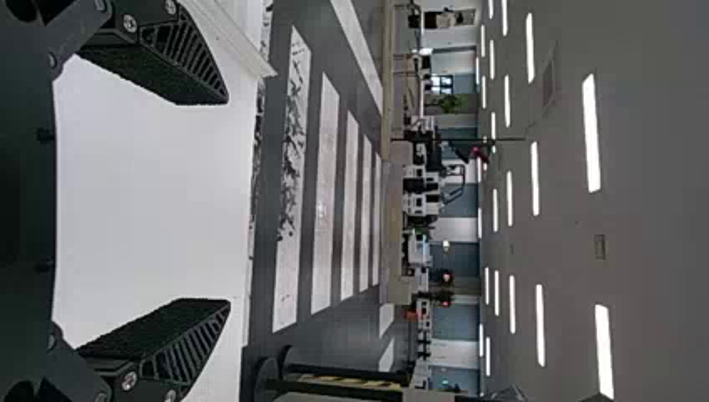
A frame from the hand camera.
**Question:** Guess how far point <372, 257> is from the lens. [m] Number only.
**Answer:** 5.88

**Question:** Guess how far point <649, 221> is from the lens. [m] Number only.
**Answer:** 2.81

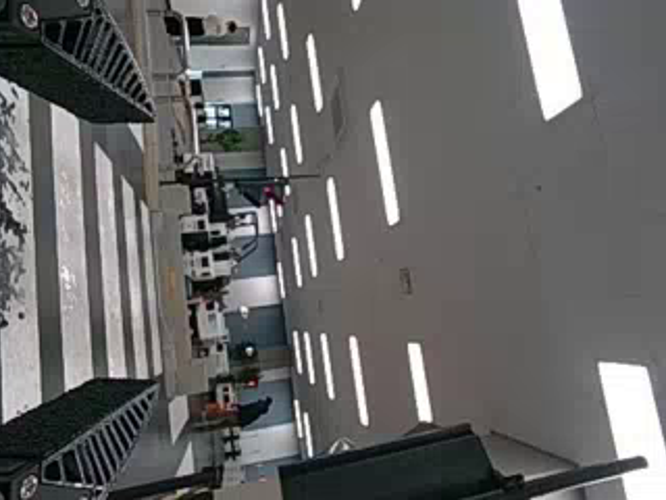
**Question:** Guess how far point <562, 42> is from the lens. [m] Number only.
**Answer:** 2.10

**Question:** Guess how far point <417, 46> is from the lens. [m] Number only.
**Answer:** 3.64

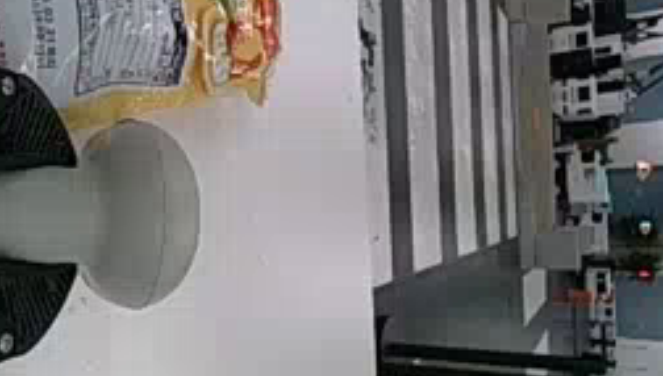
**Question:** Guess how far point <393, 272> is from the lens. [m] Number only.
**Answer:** 2.86

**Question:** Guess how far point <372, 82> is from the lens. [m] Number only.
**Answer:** 2.73

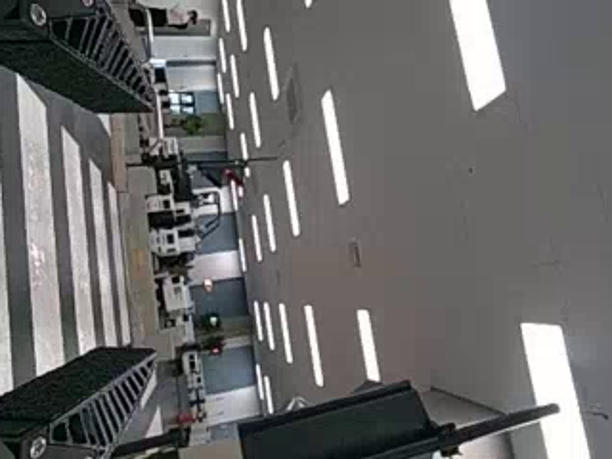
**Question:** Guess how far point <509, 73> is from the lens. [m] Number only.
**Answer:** 2.05

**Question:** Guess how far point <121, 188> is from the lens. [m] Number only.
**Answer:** 6.25

